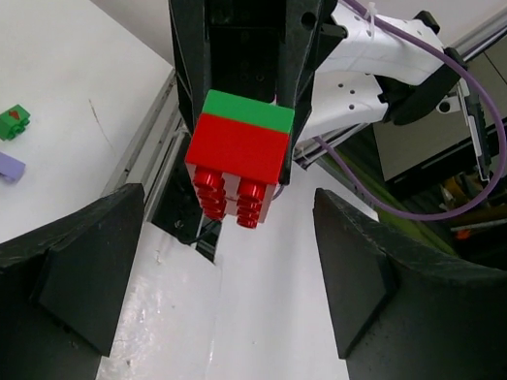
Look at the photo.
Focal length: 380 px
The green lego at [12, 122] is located 390 mm from the end effector's fingertips.
